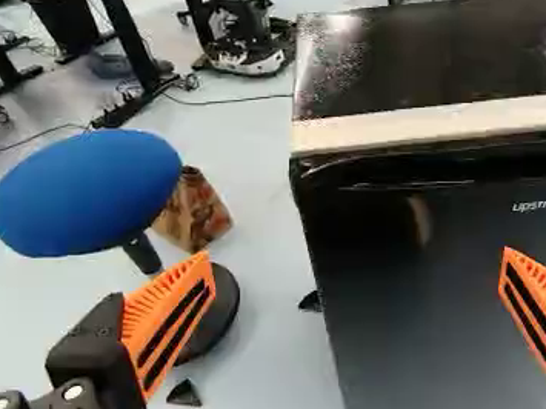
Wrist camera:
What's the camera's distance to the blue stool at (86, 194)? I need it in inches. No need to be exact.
26
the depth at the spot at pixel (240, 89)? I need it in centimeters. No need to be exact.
225
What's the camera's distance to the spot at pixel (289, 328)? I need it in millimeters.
1076
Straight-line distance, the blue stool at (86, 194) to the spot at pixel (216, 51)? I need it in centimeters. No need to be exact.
195
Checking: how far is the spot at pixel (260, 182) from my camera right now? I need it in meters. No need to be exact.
1.57
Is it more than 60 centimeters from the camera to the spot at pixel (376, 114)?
No.
